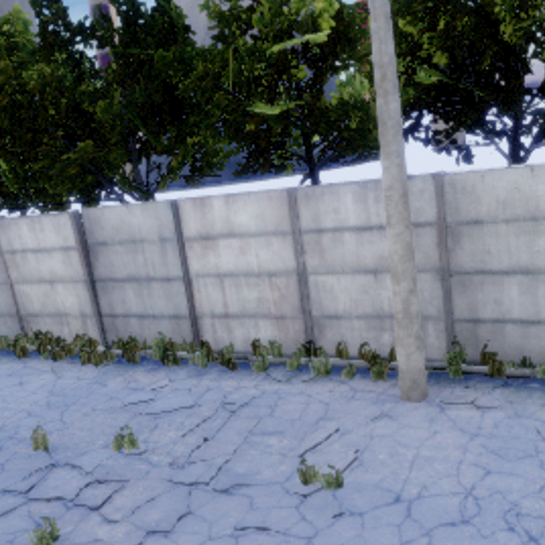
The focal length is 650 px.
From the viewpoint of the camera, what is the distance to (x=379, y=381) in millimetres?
12489

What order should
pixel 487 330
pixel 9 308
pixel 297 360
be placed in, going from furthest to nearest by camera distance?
pixel 9 308 → pixel 297 360 → pixel 487 330

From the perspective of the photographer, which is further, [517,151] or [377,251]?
[517,151]

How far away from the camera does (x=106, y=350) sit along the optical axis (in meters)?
15.7

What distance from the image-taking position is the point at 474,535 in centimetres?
750

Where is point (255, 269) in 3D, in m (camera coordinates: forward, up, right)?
(14.45, 0.05, -0.39)

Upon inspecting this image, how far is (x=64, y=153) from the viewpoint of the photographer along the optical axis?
18161 mm

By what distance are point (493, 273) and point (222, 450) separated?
5.85 m

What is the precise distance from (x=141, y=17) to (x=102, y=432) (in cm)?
1127

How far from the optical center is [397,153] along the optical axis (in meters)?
10.5

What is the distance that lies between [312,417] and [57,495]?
4.33 meters

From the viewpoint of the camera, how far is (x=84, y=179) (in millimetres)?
19084

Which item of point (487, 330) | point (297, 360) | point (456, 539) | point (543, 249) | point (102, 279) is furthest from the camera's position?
point (102, 279)

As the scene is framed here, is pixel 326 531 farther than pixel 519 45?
No

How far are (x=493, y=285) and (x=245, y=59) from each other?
7.83 metres

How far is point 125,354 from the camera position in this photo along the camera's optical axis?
615 inches

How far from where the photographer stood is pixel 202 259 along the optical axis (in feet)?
49.4

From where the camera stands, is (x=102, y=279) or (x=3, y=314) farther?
(x=3, y=314)

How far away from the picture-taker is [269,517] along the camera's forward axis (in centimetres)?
832

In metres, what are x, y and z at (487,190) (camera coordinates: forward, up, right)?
(11.67, 1.44, 3.79)

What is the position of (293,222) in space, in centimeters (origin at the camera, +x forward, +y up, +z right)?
(1368, 102, 44)

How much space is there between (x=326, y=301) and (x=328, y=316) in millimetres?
315

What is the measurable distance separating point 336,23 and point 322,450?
1041 centimetres
